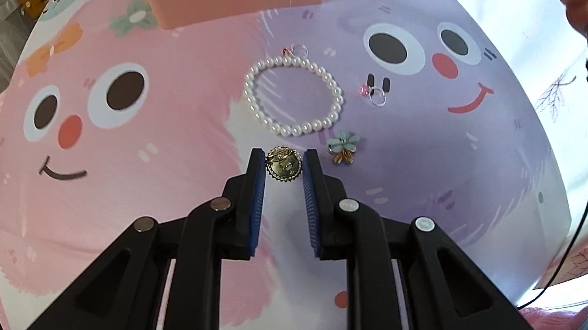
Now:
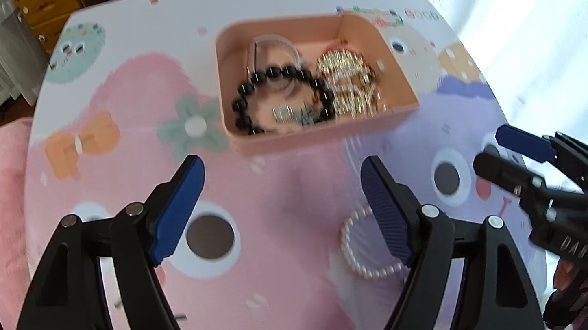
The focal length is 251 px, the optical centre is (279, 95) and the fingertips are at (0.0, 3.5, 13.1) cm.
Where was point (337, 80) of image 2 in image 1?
out of view
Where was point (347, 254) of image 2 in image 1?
[248, 100]
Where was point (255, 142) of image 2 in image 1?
out of view
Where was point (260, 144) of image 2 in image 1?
[171, 1]
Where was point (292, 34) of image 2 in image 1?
out of view
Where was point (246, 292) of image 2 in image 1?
[142, 141]
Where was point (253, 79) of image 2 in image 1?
out of view
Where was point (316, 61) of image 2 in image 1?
out of view
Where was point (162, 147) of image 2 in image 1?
[109, 34]
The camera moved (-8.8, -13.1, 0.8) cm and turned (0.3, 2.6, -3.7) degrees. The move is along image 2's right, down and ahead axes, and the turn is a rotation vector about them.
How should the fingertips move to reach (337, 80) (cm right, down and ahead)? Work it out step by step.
Same point in image 1: out of view, so can't triangulate
Estimated depth ≈ 25.7 cm
Right of the camera = (x - centre x) × depth / focal length = (337 - 279) × 25.7 / 251 = 5.9 cm
Down from the camera = (y - centre y) × depth / focal length = (80 - 95) × 25.7 / 251 = -1.5 cm
Offset = (right, down, depth) - fingertips = (5.9, -1.5, 25.7) - (0.0, 3.5, 13.1) = (5.9, -5.0, 12.6) cm
Between the fingers? no
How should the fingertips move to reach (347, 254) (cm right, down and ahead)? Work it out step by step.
Same point in image 1: (248, 100)
Lens distortion: too large to triangulate
Estimated depth ≈ 17.6 cm
Right of the camera ≈ 5.8 cm
Down from the camera ≈ 13.6 cm
Offset = (right, down, depth) - fingertips = (5.8, 13.6, 17.6) - (0.0, 3.5, 13.1) = (5.8, 10.1, 4.5) cm
Between the fingers? no
